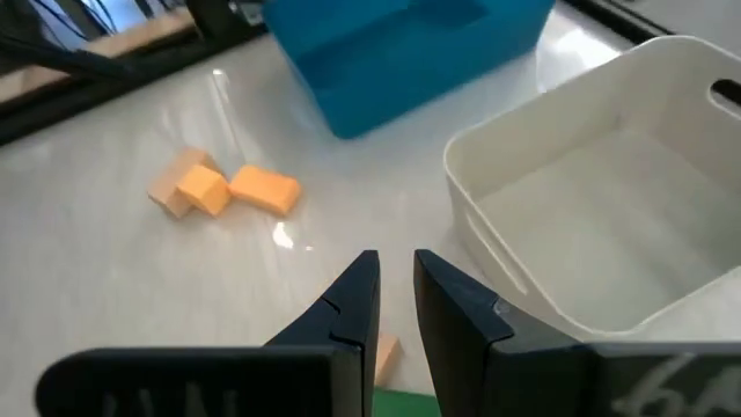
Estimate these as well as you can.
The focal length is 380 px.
Question: In a depth map coloured red for near and blue for far, would the orange block at (202, 185) be bluer than the green block at (391, 399)?
A) yes
B) no
Answer: A) yes

Question: If a banner gradually covered the image from the top down, which of the orange block at (202, 185) or the green block at (391, 399) would be hidden first?
A) the orange block
B) the green block
Answer: A) the orange block

Question: If this image were projected onto a thin screen and watched from behind the screen, would the orange block at (202, 185) appear to the right or left of the green block at (391, 399)?
A) right
B) left
Answer: A) right

Question: To slide the orange block at (202, 185) away from the centre of the photo, which side of it should I push, right or left?
A) right
B) left
Answer: A) right

Question: If this photo were flipped upside down, would the green block at (391, 399) appear below the orange block at (202, 185)?
A) no
B) yes
Answer: A) no

